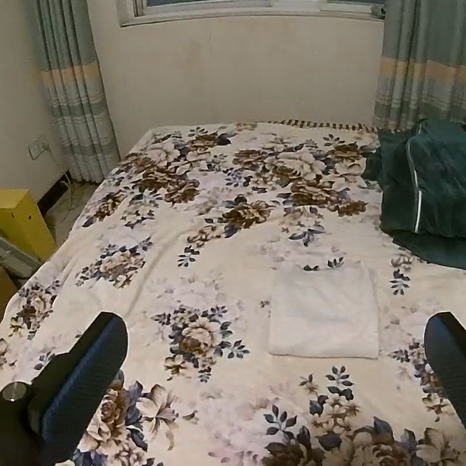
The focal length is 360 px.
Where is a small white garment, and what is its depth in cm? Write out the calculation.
Position in the image: (324, 310)
Edge pixels: (270, 307), (377, 310)
Size in the image = sqrt((377 - 270)**2 + (310 - 307)**2) = 107 px
Actual size ~ 26.9 cm
Distance from the camera = focal length * actual size / size in the image = 360 * 26.9 / 107 = 90.5 cm
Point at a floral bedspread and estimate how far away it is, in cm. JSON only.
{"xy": [212, 221], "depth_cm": 117.2}
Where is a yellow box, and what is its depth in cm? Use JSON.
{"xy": [19, 221], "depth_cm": 147.4}
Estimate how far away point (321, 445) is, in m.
0.64
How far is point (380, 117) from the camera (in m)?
1.79
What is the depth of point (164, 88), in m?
1.93
